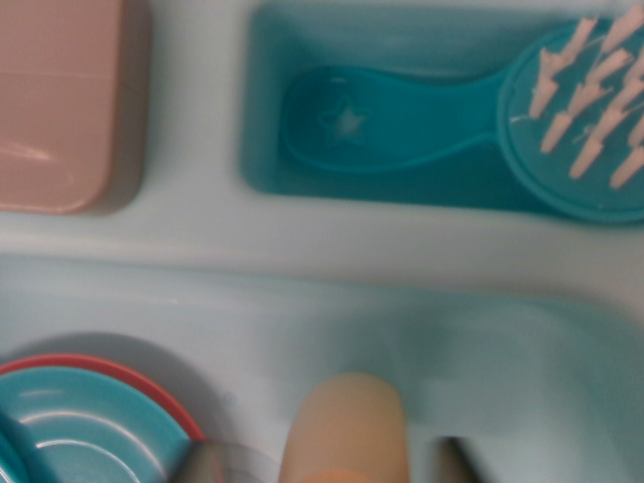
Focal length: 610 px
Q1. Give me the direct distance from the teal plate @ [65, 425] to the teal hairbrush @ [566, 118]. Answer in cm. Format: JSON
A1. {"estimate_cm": 16}

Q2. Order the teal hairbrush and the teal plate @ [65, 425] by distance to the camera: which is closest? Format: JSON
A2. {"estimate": "teal hairbrush"}

